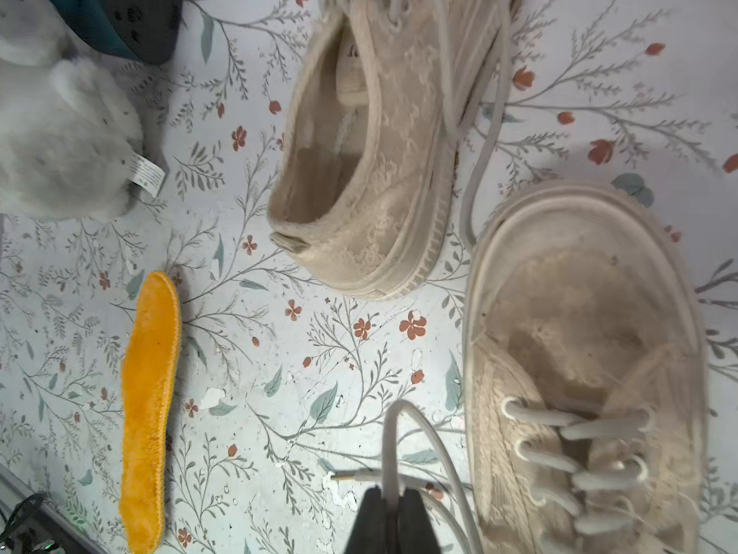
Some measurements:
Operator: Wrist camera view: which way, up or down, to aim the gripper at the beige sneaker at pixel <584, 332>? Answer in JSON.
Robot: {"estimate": "up"}
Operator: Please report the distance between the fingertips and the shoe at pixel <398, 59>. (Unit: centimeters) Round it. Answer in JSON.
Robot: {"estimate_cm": 15}
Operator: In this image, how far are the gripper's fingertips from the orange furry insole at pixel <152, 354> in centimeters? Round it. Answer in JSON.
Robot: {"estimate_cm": 29}
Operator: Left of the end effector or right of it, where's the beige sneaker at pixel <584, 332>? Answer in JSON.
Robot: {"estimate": "right"}
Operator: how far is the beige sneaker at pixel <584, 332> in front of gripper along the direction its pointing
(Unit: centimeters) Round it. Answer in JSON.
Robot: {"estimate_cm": 6}
